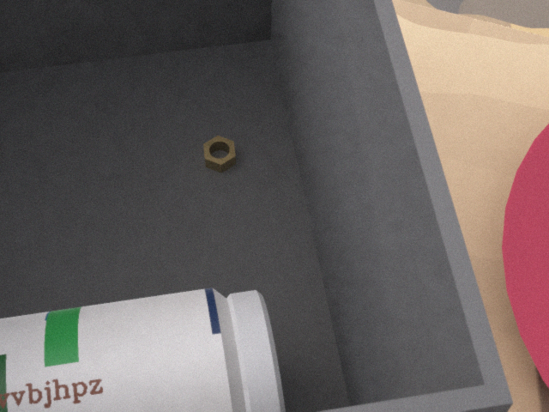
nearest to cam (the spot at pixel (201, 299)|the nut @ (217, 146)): the spot at pixel (201, 299)
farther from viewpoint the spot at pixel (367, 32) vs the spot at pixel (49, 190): the spot at pixel (49, 190)
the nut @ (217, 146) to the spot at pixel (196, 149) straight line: 1.2 cm
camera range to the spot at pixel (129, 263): 49.3 cm
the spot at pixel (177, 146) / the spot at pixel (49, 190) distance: 7.1 cm
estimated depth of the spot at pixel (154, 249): 49.7 cm
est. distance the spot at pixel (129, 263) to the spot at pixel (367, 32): 22.4 cm
